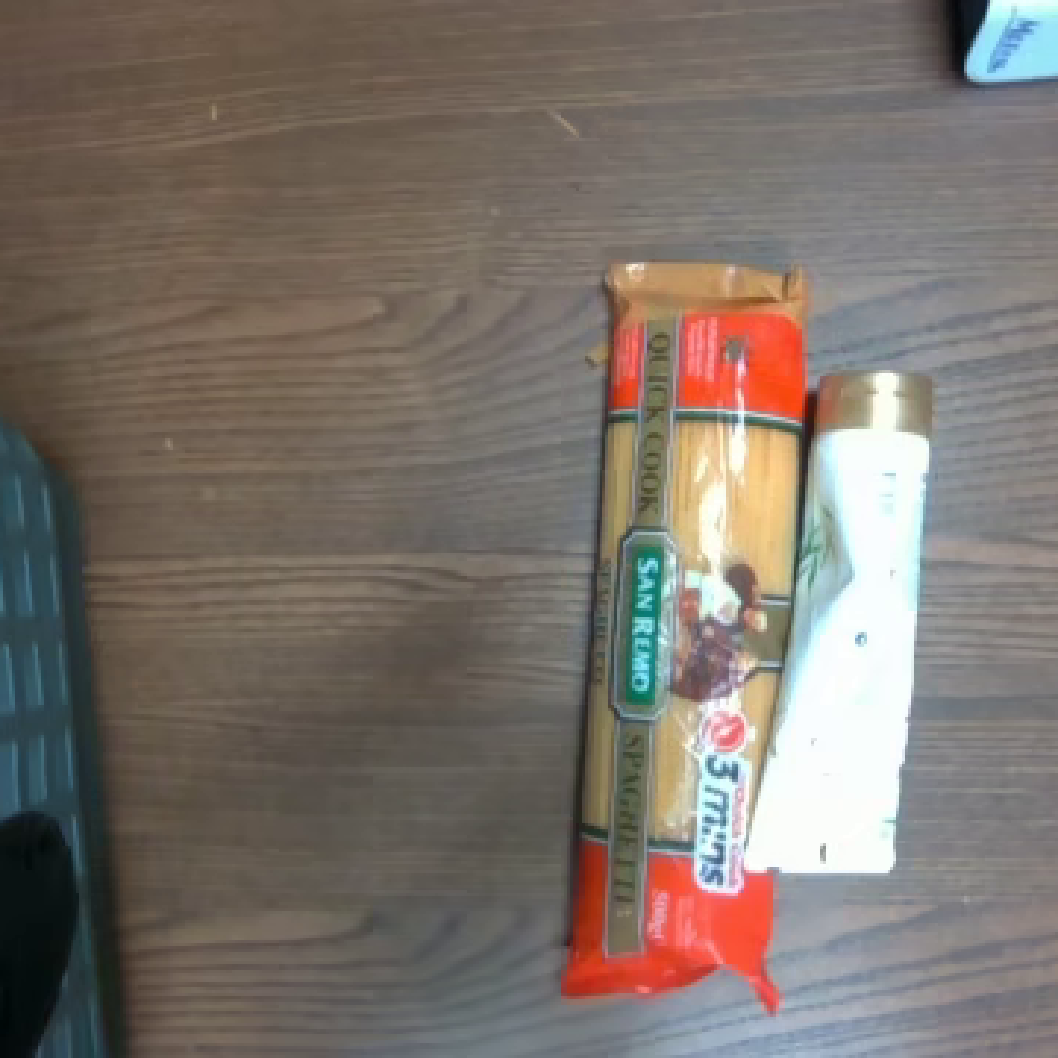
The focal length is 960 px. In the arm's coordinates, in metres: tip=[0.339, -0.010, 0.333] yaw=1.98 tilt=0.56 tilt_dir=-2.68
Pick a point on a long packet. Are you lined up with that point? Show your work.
Long packet: at (695, 571)
Spot straight below the gripper: (584, 684)
Error right in the image: about 0.045 m
Error up in the image: about 0.048 m
Image right, in the arm's axes = (cos(yaw), sin(yaw)) = (cos(1.98), sin(1.98)) = (-0.398, 0.917)
Image up, in the arm's axes = (-sin(yaw), cos(yaw)) = (-0.917, -0.398)
Move = error right * image right + error up * image up = 0.045 * (-0.398, 0.917) + 0.048 * (-0.917, -0.398) = (-0.062, 0.022) m
Goal = tip + move = (0.339, -0.010) + (-0.062, 0.022) = (0.277, 0.012) m
Length of the move = sqrt((-0.062)^2 + 0.022^2) = 0.066 m
Lined up (within 0.02 m)? 0.066 >= 0.02, so no
